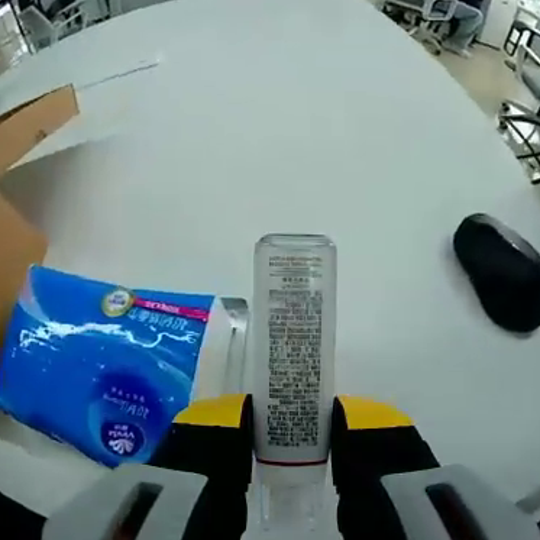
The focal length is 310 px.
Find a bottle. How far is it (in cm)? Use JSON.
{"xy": [296, 342], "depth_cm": 9.9}
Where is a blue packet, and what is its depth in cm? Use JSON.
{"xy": [104, 359], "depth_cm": 11.7}
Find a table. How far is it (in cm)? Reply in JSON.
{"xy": [303, 125], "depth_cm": 28.2}
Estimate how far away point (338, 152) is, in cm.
26.1
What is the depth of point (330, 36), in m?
0.41
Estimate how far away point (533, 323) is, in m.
0.17
